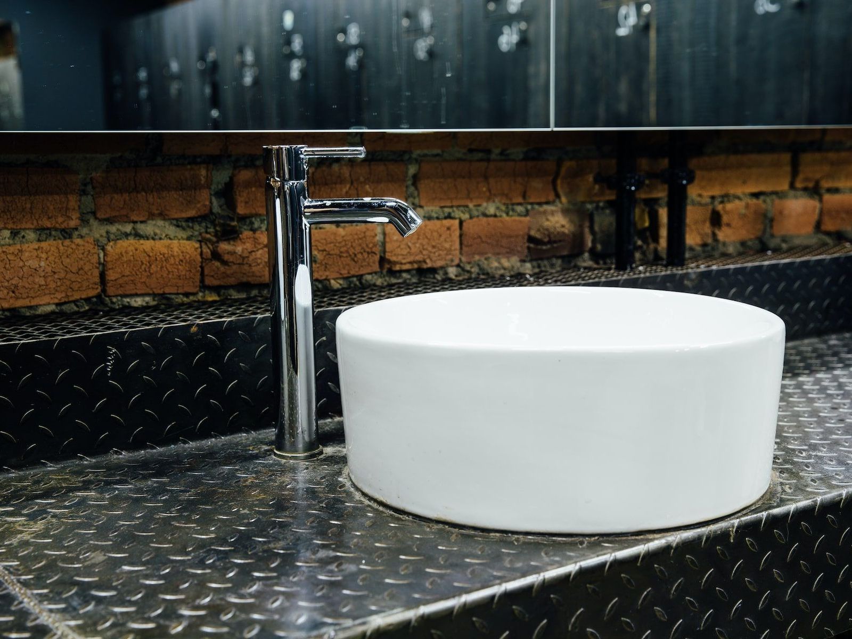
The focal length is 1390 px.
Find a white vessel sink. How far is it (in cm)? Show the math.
Pixel: (562, 407)
Endpoints: (344, 403), (777, 407)
Size in the image = √((777 − 344)² + (407 − 403)²) = 433 px
True size ≈ 39.4 cm
Depth = focal length × true size / size in the image = 1390 × 39.4 / 433 = 126.5 cm
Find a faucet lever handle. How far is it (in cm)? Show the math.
Pixel: (334, 152)
Endpoints: (302, 152), (366, 152)
Size in the image = 366 − 302 = 64 px
True size ≈ 6.5 cm
Depth = focal length × true size / size in the image = 1390 × 6.5 / 64 = 141.2 cm
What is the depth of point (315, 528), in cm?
129.4
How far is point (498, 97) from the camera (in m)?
1.67
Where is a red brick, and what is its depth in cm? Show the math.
Pixel: (485, 182)
Endpoints: (417, 184), (552, 181)
Size in the image = √((552 − 417)² + (184 − 181)²) = 135 px
True size ≈ 18.0 cm
Depth = focal length × true size / size in the image = 1390 × 18.0 / 135 = 185.3 cm
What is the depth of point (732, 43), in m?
1.83
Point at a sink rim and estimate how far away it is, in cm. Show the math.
Pixel: (586, 347)
Endpoints: (336, 323), (783, 323)
Size in the image = 783 − 336 = 447 px
True size ≈ 42.8 cm
Depth = focal length × true size / size in the image = 1390 × 42.8 / 447 = 133.1 cm
